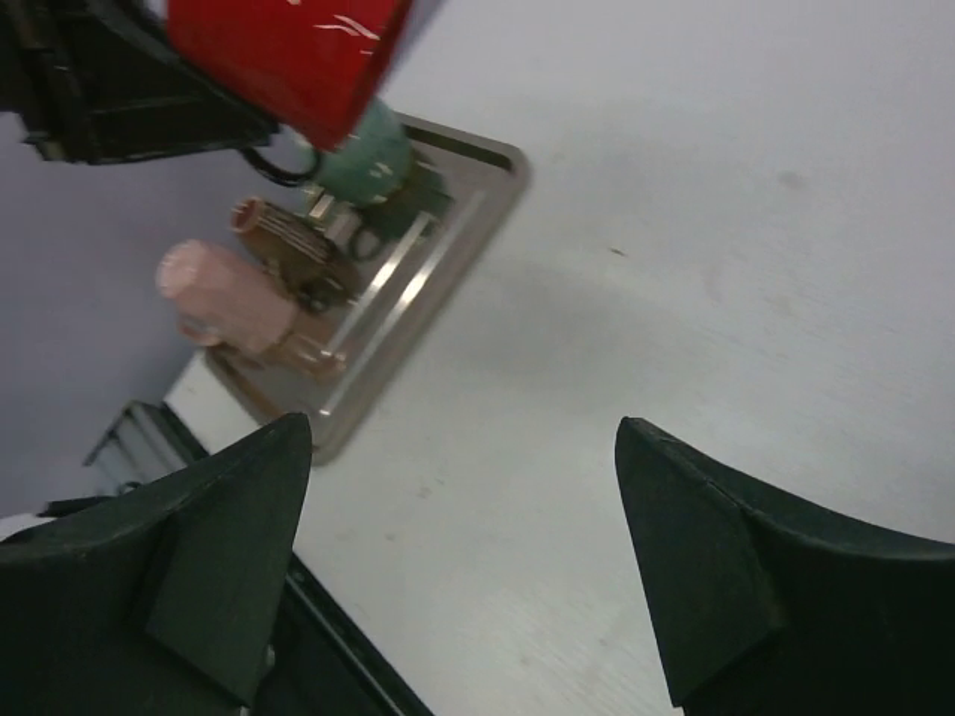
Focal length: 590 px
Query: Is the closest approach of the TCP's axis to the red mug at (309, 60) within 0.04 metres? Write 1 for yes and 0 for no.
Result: 0
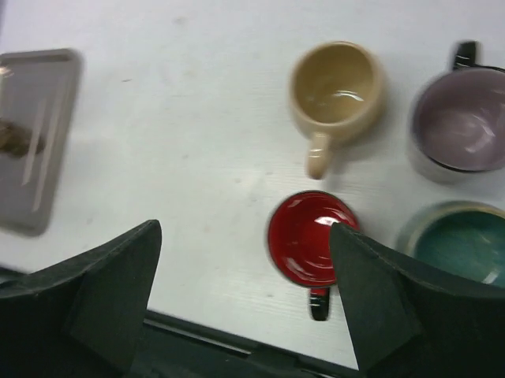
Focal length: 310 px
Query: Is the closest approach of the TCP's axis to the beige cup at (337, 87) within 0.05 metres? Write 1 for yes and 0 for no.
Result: 0
